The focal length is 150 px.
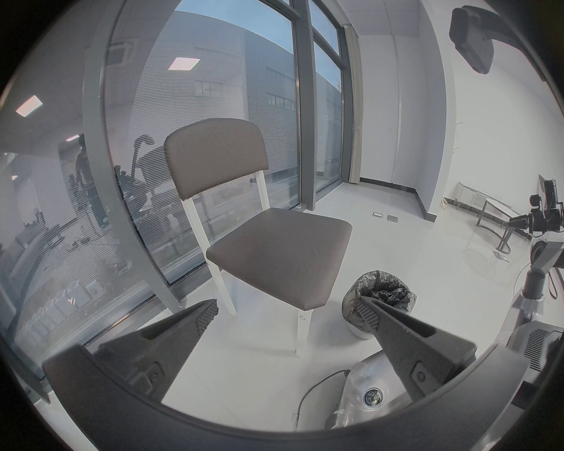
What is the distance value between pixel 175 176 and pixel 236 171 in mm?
204

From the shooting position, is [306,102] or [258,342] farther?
[306,102]

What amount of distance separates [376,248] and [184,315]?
125.6 cm

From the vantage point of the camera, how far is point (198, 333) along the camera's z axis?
71 mm

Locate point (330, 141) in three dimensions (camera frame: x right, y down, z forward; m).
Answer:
(0.715, -1.233, 1.970)

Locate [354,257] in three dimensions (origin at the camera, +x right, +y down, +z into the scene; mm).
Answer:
(507, 218, 986)

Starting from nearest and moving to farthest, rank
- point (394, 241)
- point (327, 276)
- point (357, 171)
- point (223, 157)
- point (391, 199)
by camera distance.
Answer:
point (327, 276), point (223, 157), point (394, 241), point (391, 199), point (357, 171)

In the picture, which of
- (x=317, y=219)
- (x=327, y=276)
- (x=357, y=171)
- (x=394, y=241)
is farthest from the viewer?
(x=357, y=171)

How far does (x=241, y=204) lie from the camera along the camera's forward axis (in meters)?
1.06

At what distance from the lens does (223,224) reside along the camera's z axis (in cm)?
98.4

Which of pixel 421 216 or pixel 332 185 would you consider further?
pixel 332 185

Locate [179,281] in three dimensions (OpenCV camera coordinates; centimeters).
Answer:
(-59.2, 32.1, 75.1)

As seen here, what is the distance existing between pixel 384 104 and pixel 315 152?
6.629ft

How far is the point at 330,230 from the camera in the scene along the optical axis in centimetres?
47.3

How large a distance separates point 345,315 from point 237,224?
881mm

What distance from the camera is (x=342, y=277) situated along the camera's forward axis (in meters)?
0.84

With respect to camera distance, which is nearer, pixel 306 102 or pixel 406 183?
pixel 306 102

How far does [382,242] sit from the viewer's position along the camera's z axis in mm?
1100

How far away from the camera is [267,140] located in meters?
1.09

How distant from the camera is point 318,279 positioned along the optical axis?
0.31 m

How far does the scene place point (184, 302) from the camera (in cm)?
70.1

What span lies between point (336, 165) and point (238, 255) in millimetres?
2466

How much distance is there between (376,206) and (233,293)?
5.996 ft
